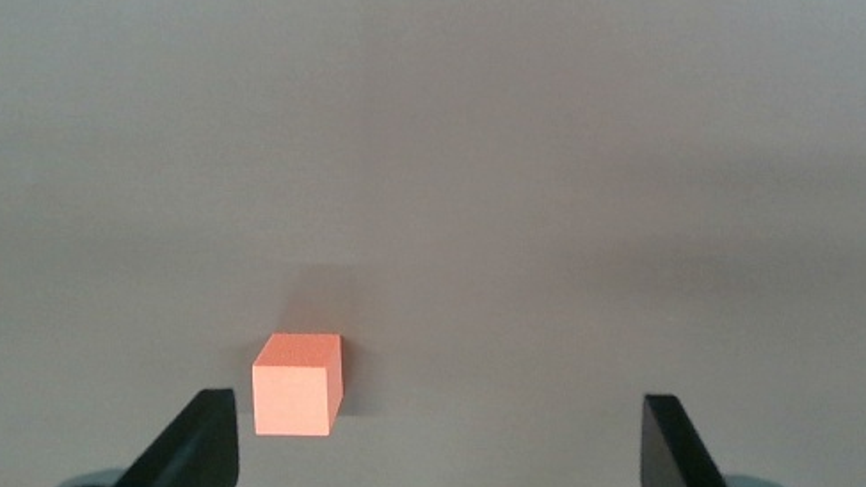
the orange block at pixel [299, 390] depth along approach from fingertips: 37cm
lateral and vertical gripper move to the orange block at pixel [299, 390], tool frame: left by 14cm, then down by 17cm
